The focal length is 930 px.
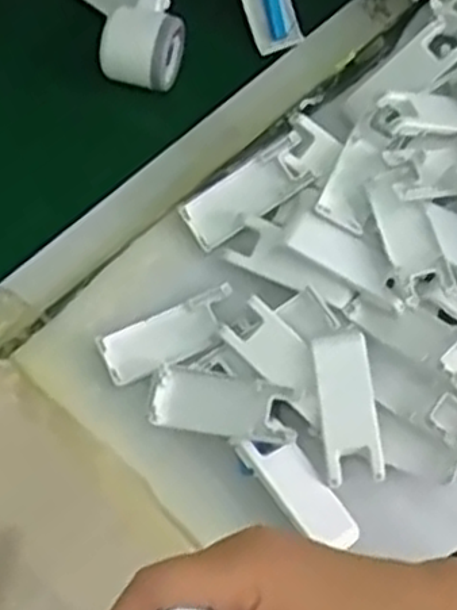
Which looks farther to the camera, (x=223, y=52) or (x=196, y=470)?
(x=223, y=52)

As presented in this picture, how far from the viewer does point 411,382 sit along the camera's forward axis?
2.085 feet

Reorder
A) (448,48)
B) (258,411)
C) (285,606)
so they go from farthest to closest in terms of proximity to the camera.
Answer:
1. (448,48)
2. (258,411)
3. (285,606)

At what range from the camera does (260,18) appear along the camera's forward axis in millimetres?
754

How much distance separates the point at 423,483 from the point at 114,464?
0.693ft

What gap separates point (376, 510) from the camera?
622mm

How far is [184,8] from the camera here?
74.5 cm

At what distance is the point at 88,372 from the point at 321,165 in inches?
8.93

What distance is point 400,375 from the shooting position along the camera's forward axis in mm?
638

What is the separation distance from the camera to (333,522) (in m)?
0.614

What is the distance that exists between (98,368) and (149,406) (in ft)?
0.152

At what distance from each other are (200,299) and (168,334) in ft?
0.118

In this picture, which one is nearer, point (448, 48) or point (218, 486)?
point (218, 486)

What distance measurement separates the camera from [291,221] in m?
0.673

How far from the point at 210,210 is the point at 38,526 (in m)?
0.253

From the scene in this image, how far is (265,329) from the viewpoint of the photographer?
2.134 feet

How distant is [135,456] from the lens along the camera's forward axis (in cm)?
63.5

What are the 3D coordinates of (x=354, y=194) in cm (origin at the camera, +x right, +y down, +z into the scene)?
(9.1, -8.0, 66.9)

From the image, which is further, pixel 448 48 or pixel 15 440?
pixel 448 48

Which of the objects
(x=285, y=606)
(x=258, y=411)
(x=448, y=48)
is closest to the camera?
(x=285, y=606)

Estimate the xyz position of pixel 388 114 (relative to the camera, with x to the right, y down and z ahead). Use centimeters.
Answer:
(11.9, -14.1, 68.9)

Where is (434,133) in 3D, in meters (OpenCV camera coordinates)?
(0.154, -0.127, 0.688)

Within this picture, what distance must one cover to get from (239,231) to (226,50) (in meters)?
0.167
